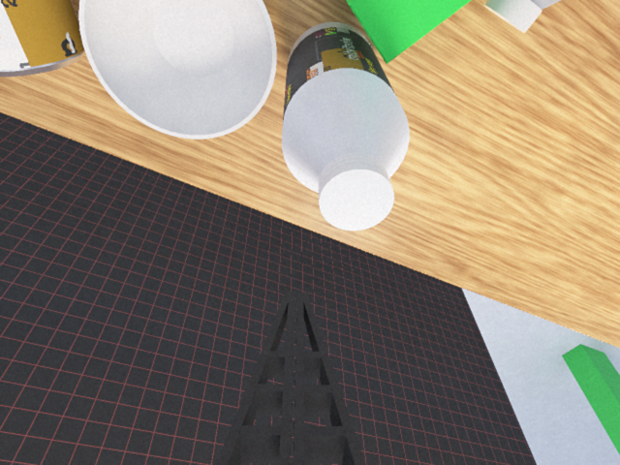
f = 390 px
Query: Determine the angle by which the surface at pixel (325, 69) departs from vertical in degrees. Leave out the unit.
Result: 0
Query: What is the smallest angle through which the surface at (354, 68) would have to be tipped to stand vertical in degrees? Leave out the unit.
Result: 0
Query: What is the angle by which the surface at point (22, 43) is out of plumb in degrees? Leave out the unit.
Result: 57
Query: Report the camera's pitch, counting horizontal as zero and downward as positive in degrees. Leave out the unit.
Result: 50
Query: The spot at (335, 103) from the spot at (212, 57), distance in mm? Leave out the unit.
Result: 140
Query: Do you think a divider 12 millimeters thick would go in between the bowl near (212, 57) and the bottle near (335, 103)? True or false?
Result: false
